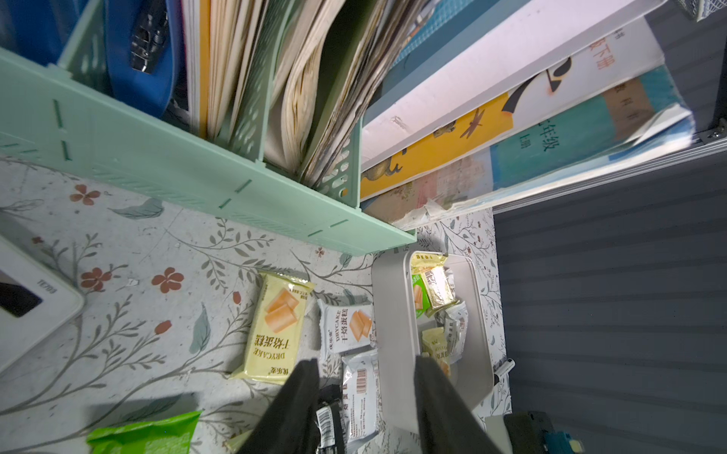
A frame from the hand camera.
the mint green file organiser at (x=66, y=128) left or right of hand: Left
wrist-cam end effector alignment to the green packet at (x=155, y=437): Left: 12.2 cm; down: 8.3 cm
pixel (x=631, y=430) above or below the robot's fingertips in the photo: Below
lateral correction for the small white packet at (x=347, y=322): Left
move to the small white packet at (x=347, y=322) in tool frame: Left: 1.6 cm; down: 11.2 cm; forward: 12.9 cm
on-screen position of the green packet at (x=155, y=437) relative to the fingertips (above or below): Below
